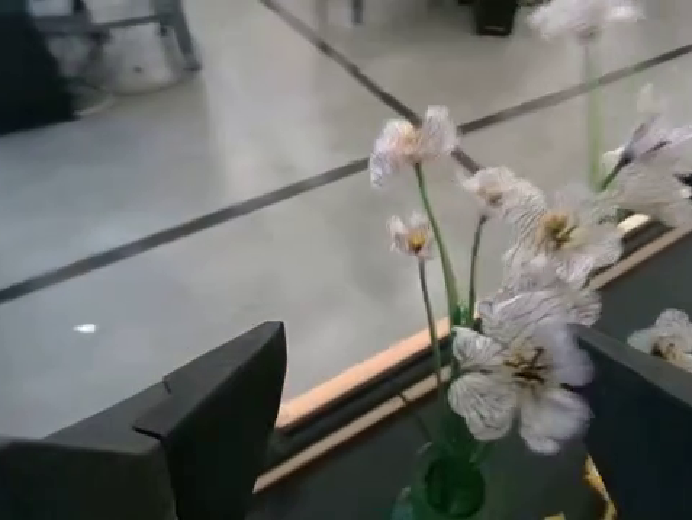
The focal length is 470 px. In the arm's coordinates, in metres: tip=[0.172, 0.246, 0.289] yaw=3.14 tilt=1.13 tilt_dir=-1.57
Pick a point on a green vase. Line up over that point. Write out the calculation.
Green vase: pixel (453, 487)
Spot straight below the gripper: below the picture
Error right in the picture ≈ 0.025 m
Error up in the picture ≈ 0.036 m
Picture right, in the arm's axes = (cos(yaw), sin(yaw)) = (cos(3.14), sin(3.14)) = (-1.000, 0.002)
Picture up, in the arm's axes = (-sin(yaw), cos(yaw)) = (-0.002, -1.000)
Move = error right · picture right + error up · picture up = 0.025 · (-1.000, 0.002) + 0.036 · (-0.002, -1.000) = (-0.025, -0.036) m
New position = tip + move = (0.172, 0.246) + (-0.025, -0.036) = (0.147, 0.210) m
Distance to move = √((-0.025)² + (-0.036)²) = 0.044 m
Already lined up (within 0.02 m)? 0.044 ≥ 0.02, so no
